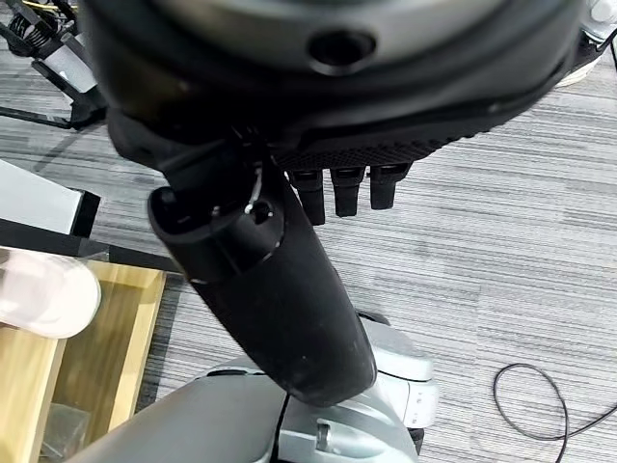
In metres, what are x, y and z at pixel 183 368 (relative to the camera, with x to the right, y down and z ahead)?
(-0.281, 0.289, 0.657)

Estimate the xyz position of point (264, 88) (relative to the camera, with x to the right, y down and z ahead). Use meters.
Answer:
(-0.007, -0.025, 0.049)

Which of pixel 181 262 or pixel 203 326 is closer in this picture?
pixel 181 262

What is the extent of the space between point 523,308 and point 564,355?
11.5 cm

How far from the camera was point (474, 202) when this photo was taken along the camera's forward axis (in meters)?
0.648

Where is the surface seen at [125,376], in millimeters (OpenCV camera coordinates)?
(-339, 253, 542)

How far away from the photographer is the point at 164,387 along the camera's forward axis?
65.3 centimetres

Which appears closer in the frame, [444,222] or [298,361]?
[298,361]

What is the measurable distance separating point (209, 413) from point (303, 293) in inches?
3.39

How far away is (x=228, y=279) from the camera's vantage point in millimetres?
66

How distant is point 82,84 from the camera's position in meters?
0.715

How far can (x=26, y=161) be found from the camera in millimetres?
804

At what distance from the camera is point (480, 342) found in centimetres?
59.5

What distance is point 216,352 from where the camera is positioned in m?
0.656

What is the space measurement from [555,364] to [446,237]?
1.047ft

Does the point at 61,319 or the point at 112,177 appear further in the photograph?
the point at 112,177

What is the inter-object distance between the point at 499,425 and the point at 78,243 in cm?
77.3

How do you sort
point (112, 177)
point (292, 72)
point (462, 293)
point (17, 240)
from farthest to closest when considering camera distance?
1. point (112, 177)
2. point (462, 293)
3. point (17, 240)
4. point (292, 72)

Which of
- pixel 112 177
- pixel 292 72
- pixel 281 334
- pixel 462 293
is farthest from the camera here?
pixel 112 177

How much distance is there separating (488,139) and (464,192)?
141 millimetres

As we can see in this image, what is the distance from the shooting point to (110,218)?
0.752m

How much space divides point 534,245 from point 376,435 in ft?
2.210

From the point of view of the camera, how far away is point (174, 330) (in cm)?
67.6
